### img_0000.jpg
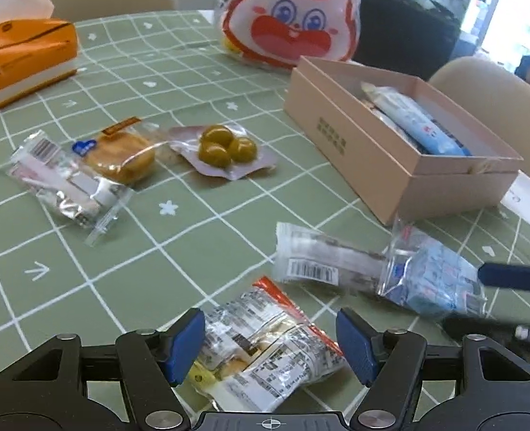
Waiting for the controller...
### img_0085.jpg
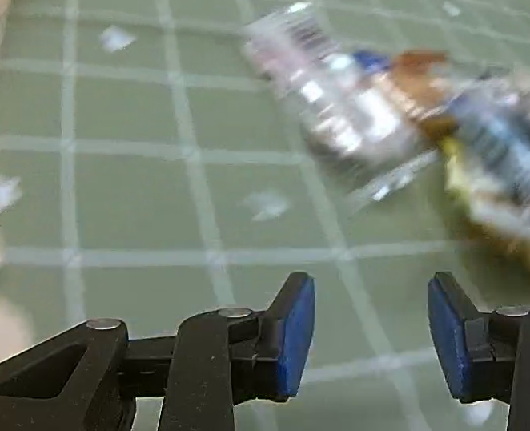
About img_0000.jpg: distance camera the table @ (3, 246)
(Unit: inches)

The table @ (3, 246) sits about 7.2 in away.

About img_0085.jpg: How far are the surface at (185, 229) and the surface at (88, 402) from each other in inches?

About 5.4 in, straight-line.

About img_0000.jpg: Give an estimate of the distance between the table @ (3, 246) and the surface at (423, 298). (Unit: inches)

About 10.4 in apart.

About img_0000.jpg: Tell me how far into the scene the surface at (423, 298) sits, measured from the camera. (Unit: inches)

Estimated at 8.0 in.

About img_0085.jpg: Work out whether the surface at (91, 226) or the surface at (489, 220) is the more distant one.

That's the surface at (489, 220).

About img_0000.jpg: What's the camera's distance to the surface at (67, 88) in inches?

Depth: 13.6 in.

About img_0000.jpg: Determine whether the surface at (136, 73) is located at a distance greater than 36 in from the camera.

No

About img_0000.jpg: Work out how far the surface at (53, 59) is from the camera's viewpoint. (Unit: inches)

13.0 in, roughly.

